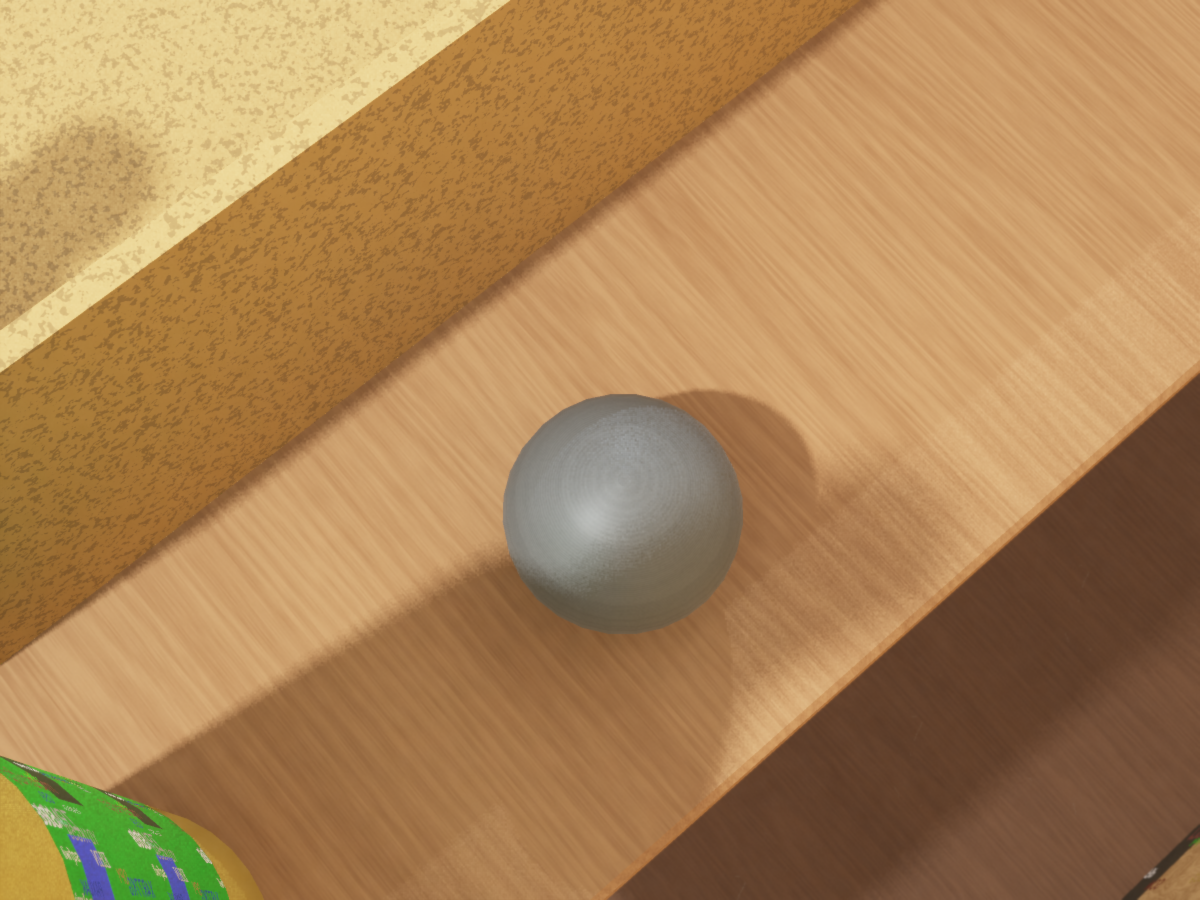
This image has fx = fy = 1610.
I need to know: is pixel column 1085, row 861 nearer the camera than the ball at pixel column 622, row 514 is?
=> No
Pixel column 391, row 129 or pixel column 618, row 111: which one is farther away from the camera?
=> pixel column 618, row 111
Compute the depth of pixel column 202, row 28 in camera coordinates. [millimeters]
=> 449
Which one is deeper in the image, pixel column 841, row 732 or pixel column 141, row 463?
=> pixel column 841, row 732
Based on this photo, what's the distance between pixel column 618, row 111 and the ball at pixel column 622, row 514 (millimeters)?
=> 108
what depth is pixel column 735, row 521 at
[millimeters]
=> 369
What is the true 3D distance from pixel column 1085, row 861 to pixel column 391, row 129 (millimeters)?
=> 826
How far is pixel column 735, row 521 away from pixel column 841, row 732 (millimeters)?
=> 689
